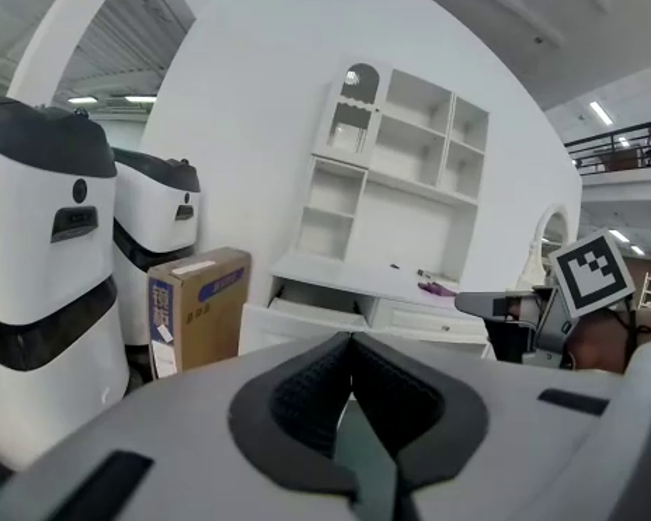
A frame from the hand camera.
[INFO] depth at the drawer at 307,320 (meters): 0.472
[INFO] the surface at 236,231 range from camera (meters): 1.236
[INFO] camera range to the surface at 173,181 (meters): 0.784
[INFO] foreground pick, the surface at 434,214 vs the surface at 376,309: surface at 376,309
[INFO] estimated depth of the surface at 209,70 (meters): 1.030
